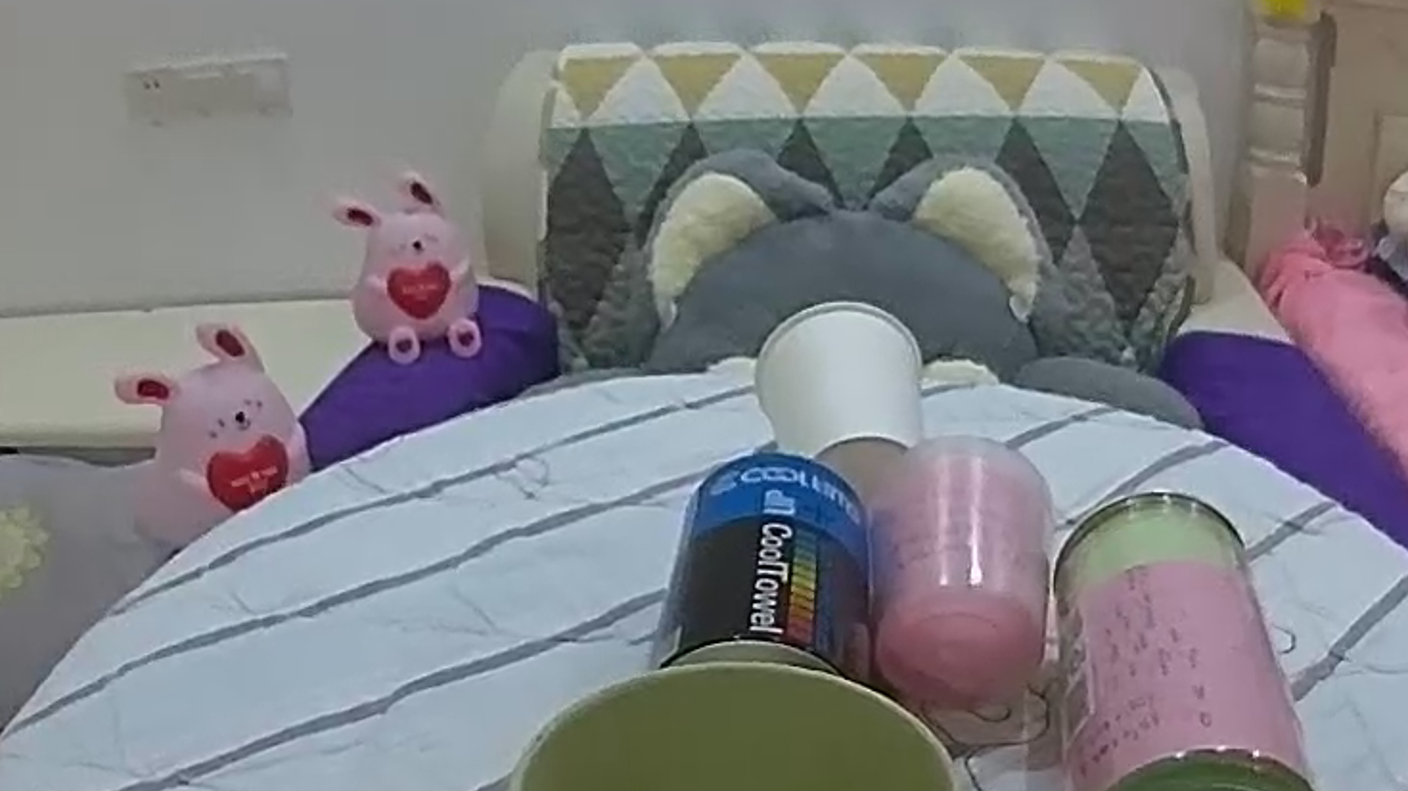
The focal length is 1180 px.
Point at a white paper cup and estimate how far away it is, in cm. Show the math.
Pixel: (836, 376)
Edge pixels: (755, 380), (920, 380)
Size in the image = 920 - 755 = 165 px
Physical size ≈ 6.7 cm
Depth = focal length · physical size / size in the image = 1180 · 6.7 / 165 = 47.9 cm
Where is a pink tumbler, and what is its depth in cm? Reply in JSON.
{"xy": [956, 571], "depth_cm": 33.8}
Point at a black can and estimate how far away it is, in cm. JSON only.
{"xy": [759, 558], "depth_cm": 33.0}
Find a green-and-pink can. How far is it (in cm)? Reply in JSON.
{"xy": [1180, 698], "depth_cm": 25.5}
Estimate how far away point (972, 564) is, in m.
0.338
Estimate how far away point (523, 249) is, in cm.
117.8
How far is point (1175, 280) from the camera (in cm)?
102.2
